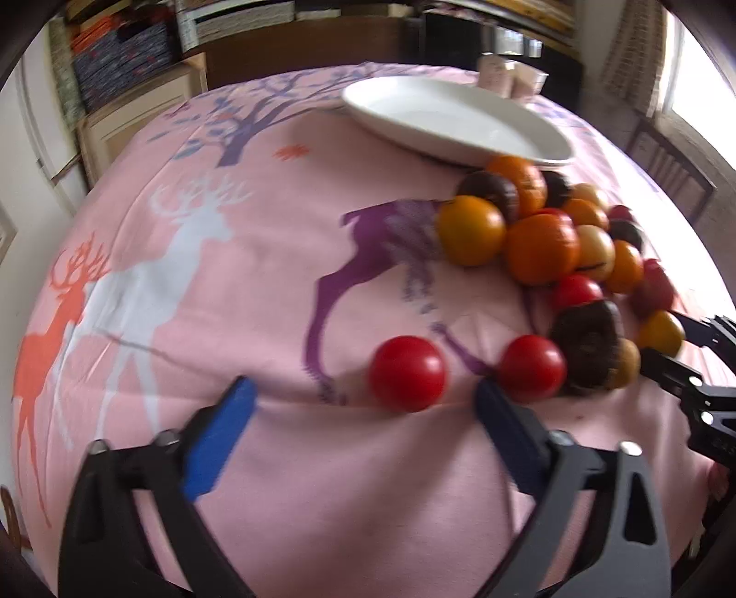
Does the surface at (x=311, y=76) appear deeper in the image than the surface at (x=145, y=342)? Return a boolean. true
Does the surface at (x=506, y=526) appear deeper in the image than the surface at (x=145, y=205)? Return a boolean. false
Could you tell me how far apart the surface at (x=145, y=205) and the surface at (x=311, y=76) really are? Roughly is fine. Write numbers in words. four hundred eleven millimetres
So how far is the surface at (x=212, y=495) from the surface at (x=145, y=342)? Roughly is fine. Write numbers in words. eighty-nine millimetres
What distance separates the surface at (x=506, y=526) from the surface at (x=253, y=371)? Roughly is fine. Write numbers in words. one hundred thirty-one millimetres
Tell me how far into the scene the surface at (x=424, y=424) sits, measured from the camera. Roughly is fine. Write numbers in words. one hundred six millimetres
I need to know: is the surface at (x=253, y=371) over 300 millimetres from the camera? Return a boolean. false
depth of the surface at (x=212, y=495)
Roughly is fine. Write numbers in words. eighty-five millimetres
